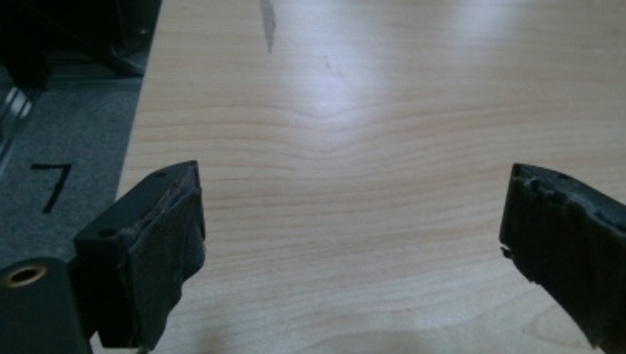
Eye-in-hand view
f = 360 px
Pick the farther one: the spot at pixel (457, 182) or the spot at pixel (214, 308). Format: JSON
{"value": "spot at pixel (457, 182)"}

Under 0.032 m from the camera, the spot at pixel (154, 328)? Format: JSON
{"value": false}

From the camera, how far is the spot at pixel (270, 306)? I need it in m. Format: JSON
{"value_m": 0.119}

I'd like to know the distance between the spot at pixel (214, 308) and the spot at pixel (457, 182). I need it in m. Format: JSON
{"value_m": 0.117}

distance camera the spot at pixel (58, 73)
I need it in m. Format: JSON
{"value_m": 1.174}

